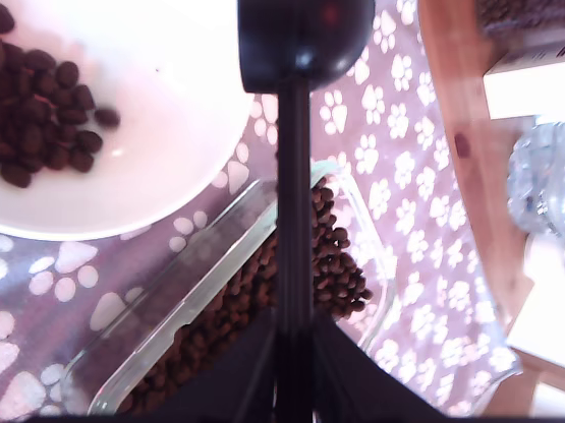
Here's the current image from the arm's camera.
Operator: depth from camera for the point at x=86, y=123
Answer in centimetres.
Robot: About 18.2cm from the camera.
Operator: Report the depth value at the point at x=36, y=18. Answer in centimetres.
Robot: Its depth is about 16.7cm.
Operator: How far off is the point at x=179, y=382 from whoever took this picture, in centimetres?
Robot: Maybe 22.0cm.
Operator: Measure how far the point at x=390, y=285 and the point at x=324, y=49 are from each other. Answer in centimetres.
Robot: They're about 20.8cm apart.
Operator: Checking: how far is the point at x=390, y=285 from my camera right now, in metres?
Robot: Estimated at 0.300m.
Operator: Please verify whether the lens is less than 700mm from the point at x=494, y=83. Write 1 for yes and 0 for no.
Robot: 1
